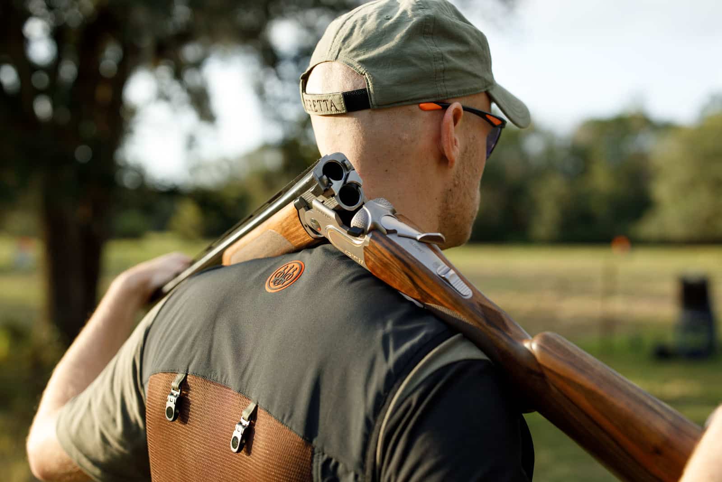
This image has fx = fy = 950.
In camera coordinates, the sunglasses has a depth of 117.6 centimetres.
